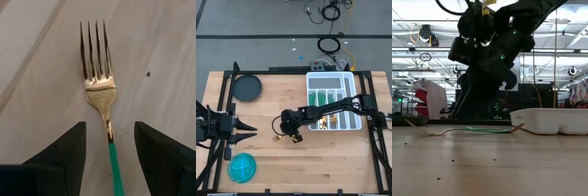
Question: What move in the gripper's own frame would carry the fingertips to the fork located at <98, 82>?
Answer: 0.6 cm to the left, 1.8 cm up, 4.3 cm forward

